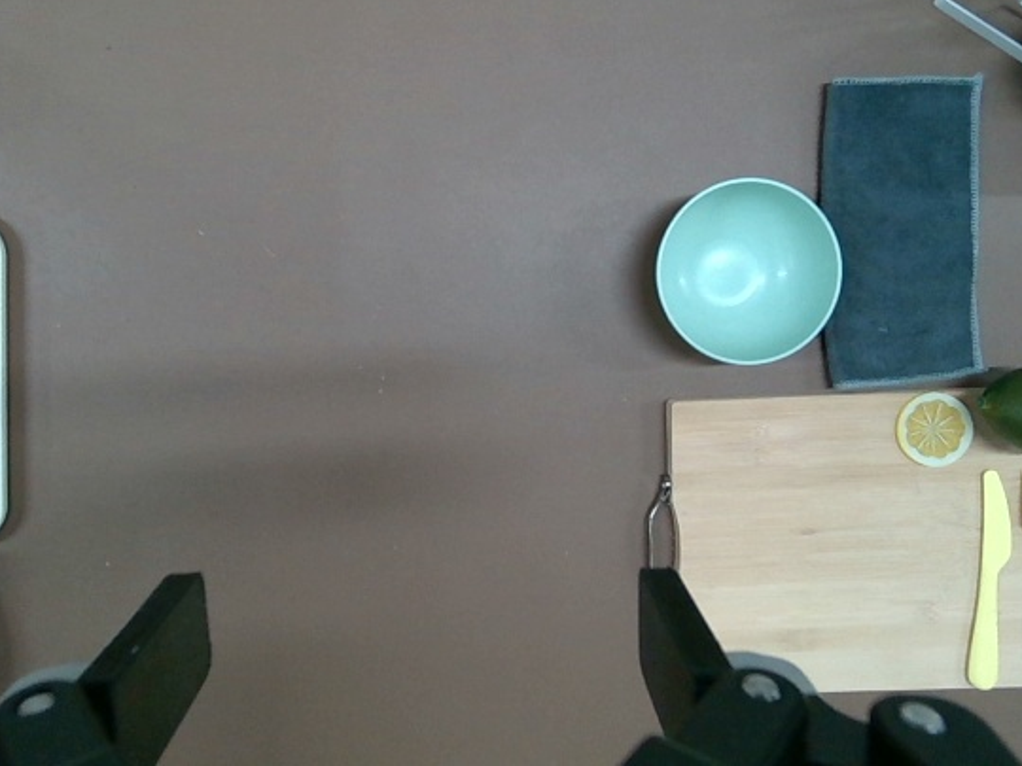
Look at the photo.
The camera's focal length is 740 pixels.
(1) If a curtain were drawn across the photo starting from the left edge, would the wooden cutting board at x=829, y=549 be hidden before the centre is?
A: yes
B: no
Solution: B
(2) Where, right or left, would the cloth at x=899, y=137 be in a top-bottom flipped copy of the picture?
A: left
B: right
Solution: B
